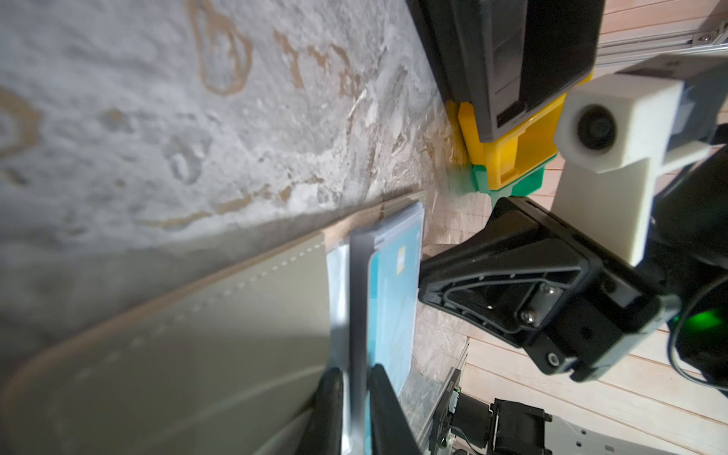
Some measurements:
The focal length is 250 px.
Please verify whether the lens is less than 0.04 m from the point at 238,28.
nope
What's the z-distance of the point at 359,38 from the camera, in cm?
9 cm
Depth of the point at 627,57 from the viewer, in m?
0.60 m
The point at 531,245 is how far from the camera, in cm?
14 cm
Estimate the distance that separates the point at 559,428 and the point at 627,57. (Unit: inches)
31 in
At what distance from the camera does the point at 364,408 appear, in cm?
10 cm
